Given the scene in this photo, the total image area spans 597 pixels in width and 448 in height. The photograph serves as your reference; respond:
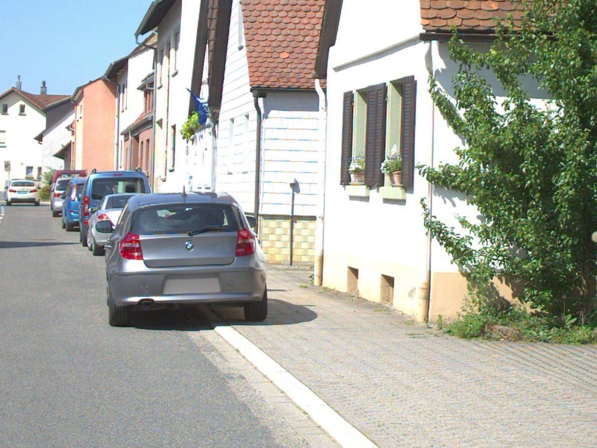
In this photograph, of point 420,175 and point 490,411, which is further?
point 420,175

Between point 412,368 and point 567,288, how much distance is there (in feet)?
13.4

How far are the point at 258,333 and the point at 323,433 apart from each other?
616cm

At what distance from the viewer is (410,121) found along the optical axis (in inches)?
801

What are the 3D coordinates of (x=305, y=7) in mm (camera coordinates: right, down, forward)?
(127, -4189, 32060)

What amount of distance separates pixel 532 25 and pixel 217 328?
4.56m

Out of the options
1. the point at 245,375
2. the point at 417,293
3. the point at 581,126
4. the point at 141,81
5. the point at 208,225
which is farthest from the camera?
the point at 141,81

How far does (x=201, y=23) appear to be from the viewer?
48.9 metres

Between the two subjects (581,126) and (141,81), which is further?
(141,81)

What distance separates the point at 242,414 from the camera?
1066cm

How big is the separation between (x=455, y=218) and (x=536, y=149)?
1.77 m

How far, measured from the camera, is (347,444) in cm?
940

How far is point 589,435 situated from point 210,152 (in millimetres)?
35594

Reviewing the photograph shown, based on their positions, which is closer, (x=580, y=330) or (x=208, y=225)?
(x=580, y=330)

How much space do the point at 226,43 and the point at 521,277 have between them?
23.4m

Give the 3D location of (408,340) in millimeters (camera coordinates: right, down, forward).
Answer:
(1034, 1090, 15496)

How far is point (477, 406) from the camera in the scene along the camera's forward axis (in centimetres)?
1086

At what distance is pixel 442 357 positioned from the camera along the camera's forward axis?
13992mm

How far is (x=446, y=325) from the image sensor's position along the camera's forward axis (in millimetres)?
17026

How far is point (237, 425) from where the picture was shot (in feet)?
33.4

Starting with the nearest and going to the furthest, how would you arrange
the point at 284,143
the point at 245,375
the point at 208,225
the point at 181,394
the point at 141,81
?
the point at 181,394 → the point at 245,375 → the point at 208,225 → the point at 284,143 → the point at 141,81

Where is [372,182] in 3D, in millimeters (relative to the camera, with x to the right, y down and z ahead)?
(982, -535, 21694)

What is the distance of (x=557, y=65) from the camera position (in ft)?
52.8
